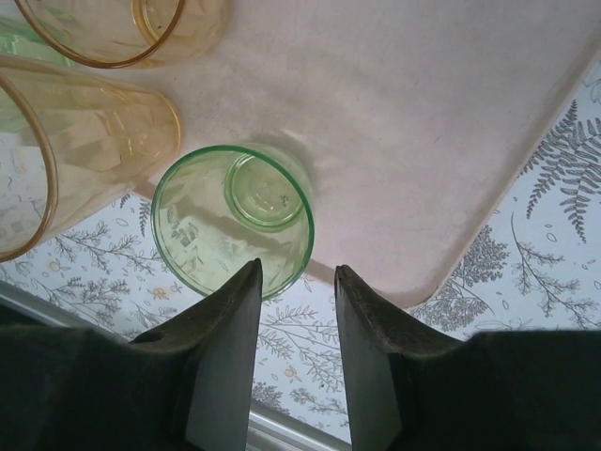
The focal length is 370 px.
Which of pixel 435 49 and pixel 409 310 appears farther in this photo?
pixel 409 310

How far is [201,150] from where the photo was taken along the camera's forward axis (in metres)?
0.173

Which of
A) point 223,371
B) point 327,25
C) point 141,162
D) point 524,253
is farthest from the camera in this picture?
point 524,253

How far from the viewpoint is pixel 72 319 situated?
33.7 centimetres

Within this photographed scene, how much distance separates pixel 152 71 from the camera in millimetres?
252

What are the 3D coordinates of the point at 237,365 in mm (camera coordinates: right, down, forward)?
(-16, 35, 92)

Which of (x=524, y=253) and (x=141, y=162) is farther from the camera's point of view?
(x=524, y=253)

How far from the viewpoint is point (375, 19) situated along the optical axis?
0.224 m

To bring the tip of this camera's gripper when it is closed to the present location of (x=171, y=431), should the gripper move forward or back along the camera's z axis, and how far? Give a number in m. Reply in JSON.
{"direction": "back", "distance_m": 0.092}

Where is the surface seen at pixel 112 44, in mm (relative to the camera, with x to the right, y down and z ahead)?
(-105, -99, 201)

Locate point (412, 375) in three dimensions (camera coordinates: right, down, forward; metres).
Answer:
(0.015, 0.021, 0.050)

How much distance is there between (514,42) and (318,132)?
0.129m

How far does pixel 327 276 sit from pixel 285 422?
0.158 metres

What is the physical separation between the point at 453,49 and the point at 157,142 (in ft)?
0.623

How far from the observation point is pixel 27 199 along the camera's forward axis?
0.591 feet

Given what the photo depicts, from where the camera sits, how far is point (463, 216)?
25.6 centimetres

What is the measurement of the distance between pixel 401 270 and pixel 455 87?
13.0 cm

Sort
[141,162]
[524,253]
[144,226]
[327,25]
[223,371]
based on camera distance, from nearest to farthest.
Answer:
1. [223,371]
2. [141,162]
3. [327,25]
4. [524,253]
5. [144,226]

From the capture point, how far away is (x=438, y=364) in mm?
45

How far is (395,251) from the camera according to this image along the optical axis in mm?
271

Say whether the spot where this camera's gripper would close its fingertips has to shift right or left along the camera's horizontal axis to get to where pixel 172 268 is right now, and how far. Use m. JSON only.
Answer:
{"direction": "left", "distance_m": 0.066}

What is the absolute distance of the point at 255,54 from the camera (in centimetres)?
24.0

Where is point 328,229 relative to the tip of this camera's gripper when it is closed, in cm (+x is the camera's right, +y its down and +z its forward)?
(2.1, -1.5, 12.3)

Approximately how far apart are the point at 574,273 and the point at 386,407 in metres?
0.269

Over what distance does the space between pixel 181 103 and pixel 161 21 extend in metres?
0.052

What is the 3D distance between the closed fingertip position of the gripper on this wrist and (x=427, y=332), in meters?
0.075

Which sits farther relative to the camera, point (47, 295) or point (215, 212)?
point (47, 295)
